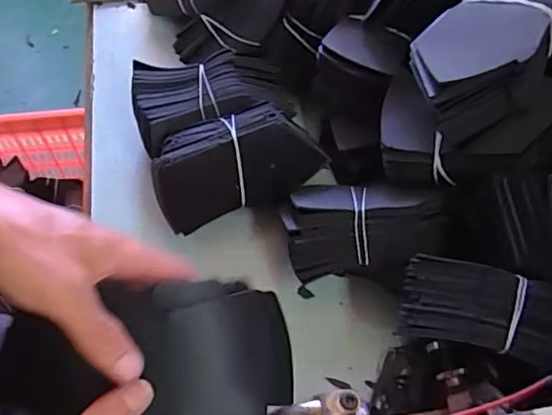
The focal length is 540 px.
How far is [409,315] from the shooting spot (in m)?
0.407

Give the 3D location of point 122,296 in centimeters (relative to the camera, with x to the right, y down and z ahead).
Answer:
(-8.6, 4.9, 29.4)

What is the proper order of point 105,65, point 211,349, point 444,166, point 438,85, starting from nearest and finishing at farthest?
point 211,349
point 438,85
point 444,166
point 105,65

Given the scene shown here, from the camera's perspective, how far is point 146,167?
1.814 ft

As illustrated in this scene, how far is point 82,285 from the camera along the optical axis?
267 millimetres

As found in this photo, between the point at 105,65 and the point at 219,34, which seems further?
the point at 105,65

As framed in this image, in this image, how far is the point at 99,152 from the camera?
21.93 inches

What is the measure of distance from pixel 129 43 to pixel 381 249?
381 mm

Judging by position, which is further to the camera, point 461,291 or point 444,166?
point 444,166

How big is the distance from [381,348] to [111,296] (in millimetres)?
267

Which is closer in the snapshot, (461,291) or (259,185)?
(461,291)

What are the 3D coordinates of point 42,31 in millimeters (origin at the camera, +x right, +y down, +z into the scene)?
(-772, -583, 1738)

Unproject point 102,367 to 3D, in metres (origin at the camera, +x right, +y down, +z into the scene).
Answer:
(-0.090, 0.083, 0.273)

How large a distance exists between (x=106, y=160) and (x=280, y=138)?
20.4 centimetres

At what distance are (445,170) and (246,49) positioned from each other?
0.226m

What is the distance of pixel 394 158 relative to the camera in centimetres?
45.6

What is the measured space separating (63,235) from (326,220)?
229mm

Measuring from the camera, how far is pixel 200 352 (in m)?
0.301

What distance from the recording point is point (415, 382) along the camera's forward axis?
0.456m

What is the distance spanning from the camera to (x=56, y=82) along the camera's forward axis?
170.6 cm

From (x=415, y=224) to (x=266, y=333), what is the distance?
0.176 metres

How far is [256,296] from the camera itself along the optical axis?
32.5cm

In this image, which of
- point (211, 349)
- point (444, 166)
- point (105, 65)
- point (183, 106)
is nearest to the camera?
point (211, 349)
